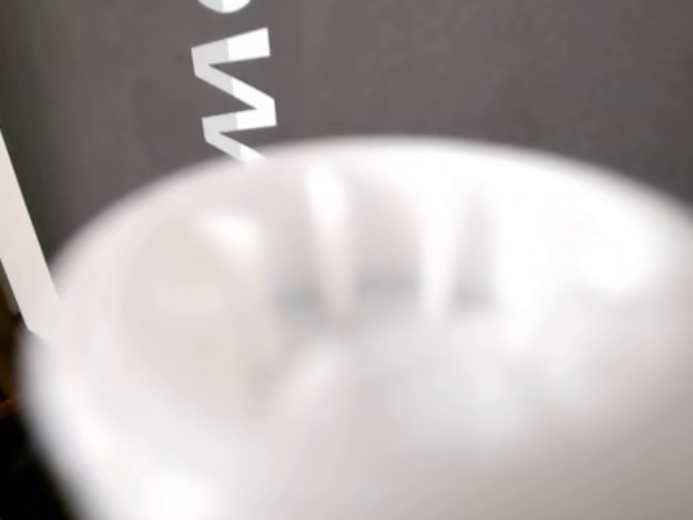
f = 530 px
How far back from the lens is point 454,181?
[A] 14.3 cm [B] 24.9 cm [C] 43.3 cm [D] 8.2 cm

[A]

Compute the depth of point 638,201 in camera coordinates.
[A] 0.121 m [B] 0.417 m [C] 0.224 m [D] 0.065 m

[A]

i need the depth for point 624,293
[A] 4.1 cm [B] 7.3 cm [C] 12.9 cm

[C]

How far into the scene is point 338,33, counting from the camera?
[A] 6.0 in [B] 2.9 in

[A]

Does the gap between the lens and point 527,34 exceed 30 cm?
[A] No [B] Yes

[A]

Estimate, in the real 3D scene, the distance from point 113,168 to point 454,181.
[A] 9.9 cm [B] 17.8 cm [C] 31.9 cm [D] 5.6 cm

[B]

